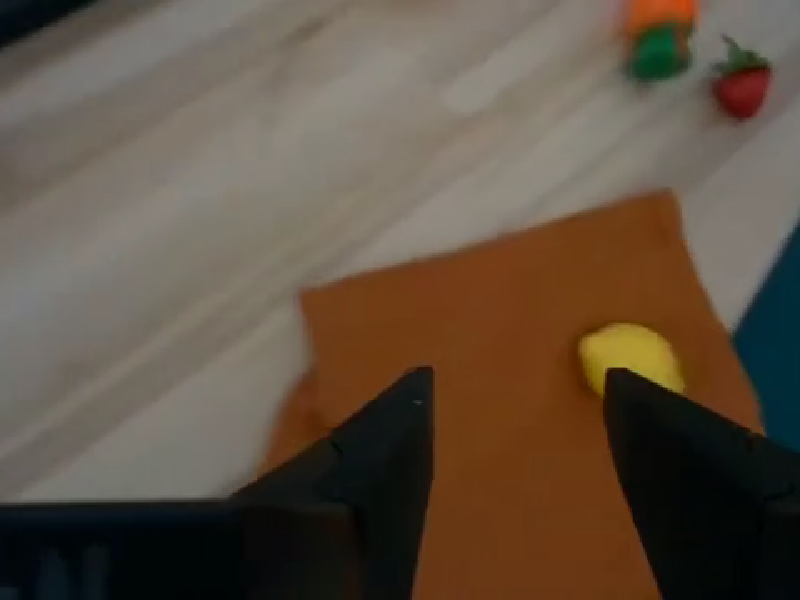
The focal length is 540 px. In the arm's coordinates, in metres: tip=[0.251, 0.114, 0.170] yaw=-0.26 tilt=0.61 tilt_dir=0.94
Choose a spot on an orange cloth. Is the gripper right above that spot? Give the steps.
Orange cloth: pixel (482, 310)
Spot straight below the gripper: (410, 413)
Gap right in the picture: about 0.036 m
Gap up in the picture: about 0.054 m
Picture right, in the arm's axes = (cos(yaw), sin(yaw)) = (cos(-0.26), sin(-0.26)) = (0.966, -0.257)
Picture up, in the arm's axes = (-sin(yaw), cos(yaw)) = (0.257, 0.966)
Move = gap right * picture right + gap up * picture up = 0.036 * (0.966, -0.257) + 0.054 * (0.257, 0.966) = (0.049, 0.043) m
Goal = tip + move = (0.251, 0.114) + (0.049, 0.043) = (0.300, 0.157) m
Distance to move = sqrt(0.049^2 + 0.043^2) = 0.065 m
Lined up (within 0.02 m)? 0.065 >= 0.02, so no
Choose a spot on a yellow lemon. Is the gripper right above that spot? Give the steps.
Yellow lemon: pixel (624, 347)
Spot straight below the gripper: (410, 413)
Gap right in the picture: about 0.105 m
Gap up in the picture: about 0.032 m
Picture right, in the arm's axes = (cos(yaw), sin(yaw)) = (cos(-0.26), sin(-0.26)) = (0.966, -0.257)
Picture up, in the arm's axes = (-sin(yaw), cos(yaw)) = (0.257, 0.966)
Move = gap right * picture right + gap up * picture up = 0.105 * (0.966, -0.257) + 0.032 * (0.257, 0.966) = (0.110, 0.004) m
Goal = tip + move = (0.251, 0.114) + (0.110, 0.004) = (0.361, 0.118) m
Distance to move = sqrt(0.110^2 + 0.004^2) = 0.110 m
Lined up (within 0.02 m)? 0.110 >= 0.02, so no
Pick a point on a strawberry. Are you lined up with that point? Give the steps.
Strawberry: pixel (742, 84)
Spot straight below the gripper: (410, 413)
Gap right in the picture: about 0.201 m
Gap up in the picture: about 0.201 m
Picture right, in the arm's axes = (cos(yaw), sin(yaw)) = (cos(-0.26), sin(-0.26)) = (0.966, -0.257)
Picture up, in the arm's axes = (-sin(yaw), cos(yaw)) = (0.257, 0.966)
Move = gap right * picture right + gap up * picture up = 0.201 * (0.966, -0.257) + 0.201 * (0.257, 0.966) = (0.246, 0.143) m
Goal = tip + move = (0.251, 0.114) + (0.246, 0.143) = (0.497, 0.257) m
Distance to move = sqrt(0.246^2 + 0.143^2) = 0.285 m
Lined up (within 0.02 m)? 0.285 >= 0.02, so no
